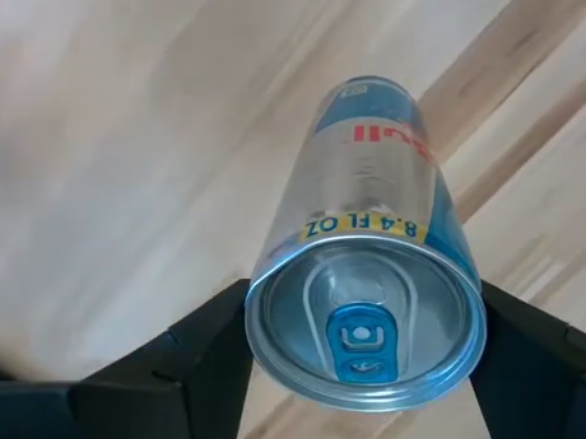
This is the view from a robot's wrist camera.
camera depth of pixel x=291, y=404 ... 328mm.
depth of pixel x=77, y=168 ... 271mm.
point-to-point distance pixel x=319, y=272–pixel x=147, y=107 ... 216mm.
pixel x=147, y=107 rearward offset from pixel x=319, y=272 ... 176mm.
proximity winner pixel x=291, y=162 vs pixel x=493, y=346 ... Pixel x=493, y=346.
